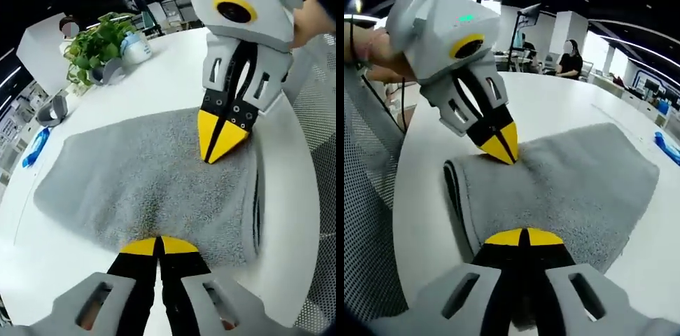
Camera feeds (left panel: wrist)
<question>What's the distance to the grey towel seen at x=134, y=182 from the camera position?</question>
<answer>I'd estimate 15.3 centimetres.</answer>
<question>What is the distance between the camera and the white counter seen at x=155, y=77?</question>
<answer>Estimated at 34.1 centimetres.</answer>
<question>Please report the distance between the lens and pixel x=124, y=238.</question>
<answer>That's 12.2 centimetres.</answer>
<question>Quick one: pixel x=199, y=243 nearer the lens than pixel x=112, y=271? Write 1 for yes and 0 for no.</question>
<answer>0</answer>
<question>Tell me the distance from the viewpoint to pixel x=245, y=201.</question>
<answer>It's 11.1 centimetres away.</answer>
<question>Compare the depth of pixel x=48, y=245 and pixel x=150, y=87; which is closer to the camera?</question>
<answer>Pixel x=48, y=245 is nearer.</answer>
